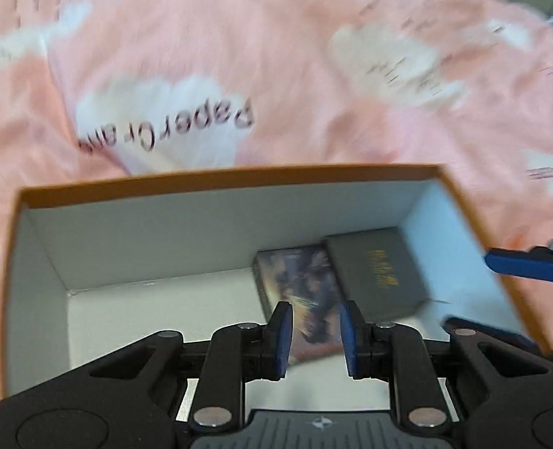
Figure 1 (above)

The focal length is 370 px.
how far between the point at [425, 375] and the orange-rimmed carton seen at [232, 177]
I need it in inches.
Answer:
approximately 6.5 inches
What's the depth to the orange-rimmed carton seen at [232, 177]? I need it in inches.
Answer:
approximately 8.4 inches
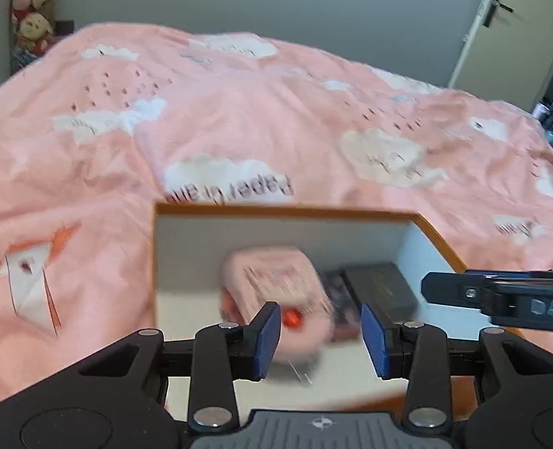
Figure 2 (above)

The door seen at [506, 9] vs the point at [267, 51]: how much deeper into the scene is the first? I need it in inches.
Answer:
approximately 22.0 inches
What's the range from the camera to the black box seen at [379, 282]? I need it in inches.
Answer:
approximately 16.3 inches
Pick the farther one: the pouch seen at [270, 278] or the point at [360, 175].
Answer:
the point at [360, 175]
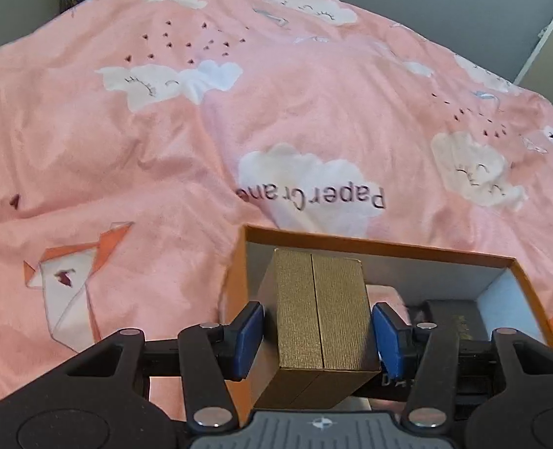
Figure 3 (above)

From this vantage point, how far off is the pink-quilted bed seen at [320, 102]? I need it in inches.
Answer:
approximately 17.2 inches
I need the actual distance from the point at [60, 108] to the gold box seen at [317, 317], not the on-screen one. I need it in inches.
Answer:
approximately 14.7 inches
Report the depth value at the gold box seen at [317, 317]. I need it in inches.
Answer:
approximately 5.3 inches
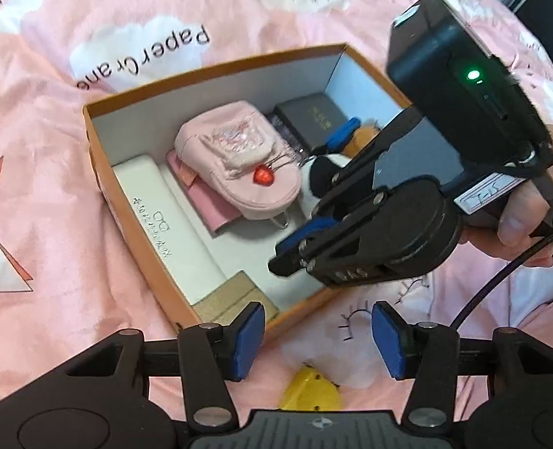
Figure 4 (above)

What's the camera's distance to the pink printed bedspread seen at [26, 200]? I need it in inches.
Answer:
approximately 10.9 inches
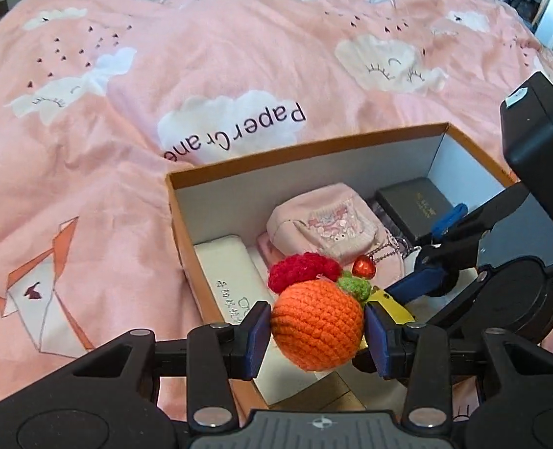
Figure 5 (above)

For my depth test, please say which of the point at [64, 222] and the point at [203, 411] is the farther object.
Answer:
the point at [64, 222]
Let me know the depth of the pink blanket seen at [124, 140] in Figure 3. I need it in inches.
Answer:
approximately 14.1 inches
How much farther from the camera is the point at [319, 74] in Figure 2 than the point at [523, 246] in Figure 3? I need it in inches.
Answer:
21.8 inches
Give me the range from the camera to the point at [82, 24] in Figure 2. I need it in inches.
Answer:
approximately 62.1 inches
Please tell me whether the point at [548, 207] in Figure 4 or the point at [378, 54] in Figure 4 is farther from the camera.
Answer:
the point at [378, 54] in Figure 4
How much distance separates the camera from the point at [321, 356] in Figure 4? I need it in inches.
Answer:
approximately 12.5 inches
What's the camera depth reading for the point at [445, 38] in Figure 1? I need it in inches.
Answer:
approximately 20.0 inches
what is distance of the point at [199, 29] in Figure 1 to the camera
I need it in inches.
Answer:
approximately 12.6 inches
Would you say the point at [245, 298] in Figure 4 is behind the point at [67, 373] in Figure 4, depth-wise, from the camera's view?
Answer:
yes
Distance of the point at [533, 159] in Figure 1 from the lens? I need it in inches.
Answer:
approximately 16.0 inches
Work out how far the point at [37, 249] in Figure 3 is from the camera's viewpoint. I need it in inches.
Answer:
approximately 10.7 inches
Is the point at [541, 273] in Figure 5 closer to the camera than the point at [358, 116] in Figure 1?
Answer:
yes
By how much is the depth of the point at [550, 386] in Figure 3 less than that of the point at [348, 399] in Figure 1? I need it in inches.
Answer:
7.5 inches
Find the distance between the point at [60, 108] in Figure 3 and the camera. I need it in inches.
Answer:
approximately 13.6 inches
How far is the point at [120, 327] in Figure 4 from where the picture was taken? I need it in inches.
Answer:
approximately 10.8 inches
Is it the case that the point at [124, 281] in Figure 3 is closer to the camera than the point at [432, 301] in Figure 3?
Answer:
yes
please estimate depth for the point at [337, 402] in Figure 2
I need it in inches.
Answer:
approximately 12.2 inches
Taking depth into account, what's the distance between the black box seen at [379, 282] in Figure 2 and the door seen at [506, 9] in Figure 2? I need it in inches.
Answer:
approximately 83.0 inches
